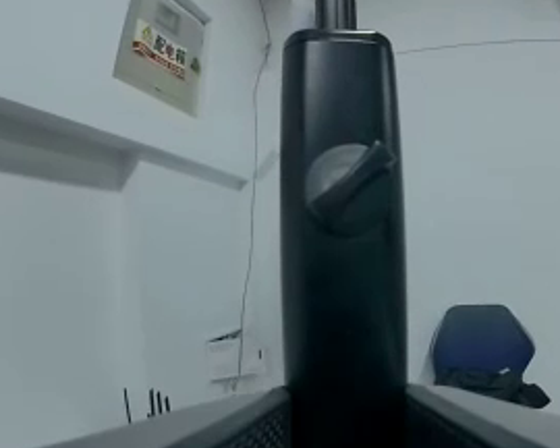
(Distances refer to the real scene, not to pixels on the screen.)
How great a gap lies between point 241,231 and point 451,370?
4.111ft

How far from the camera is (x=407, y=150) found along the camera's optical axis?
4.767 ft

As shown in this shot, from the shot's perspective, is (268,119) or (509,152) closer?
(509,152)

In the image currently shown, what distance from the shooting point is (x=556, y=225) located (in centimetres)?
109.7

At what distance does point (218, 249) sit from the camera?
5.118ft

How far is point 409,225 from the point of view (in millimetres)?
1429

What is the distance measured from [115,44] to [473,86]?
61.99 inches

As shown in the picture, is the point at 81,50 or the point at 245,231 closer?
the point at 81,50

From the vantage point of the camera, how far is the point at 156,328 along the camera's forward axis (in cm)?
119.5

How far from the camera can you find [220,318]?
1.517 metres

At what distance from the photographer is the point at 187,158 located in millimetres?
1335

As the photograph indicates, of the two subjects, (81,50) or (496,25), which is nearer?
(81,50)

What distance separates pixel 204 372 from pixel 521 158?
71.20 inches

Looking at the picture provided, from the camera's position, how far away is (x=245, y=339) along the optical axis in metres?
1.549

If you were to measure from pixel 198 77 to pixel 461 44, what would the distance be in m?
1.340

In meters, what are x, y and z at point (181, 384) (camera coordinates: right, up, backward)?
(-0.438, -0.671, -1.249)

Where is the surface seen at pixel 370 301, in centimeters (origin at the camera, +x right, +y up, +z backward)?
(2.7, -2.4, -9.2)

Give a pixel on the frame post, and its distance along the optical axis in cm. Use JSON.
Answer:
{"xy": [343, 272], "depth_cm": 9.4}
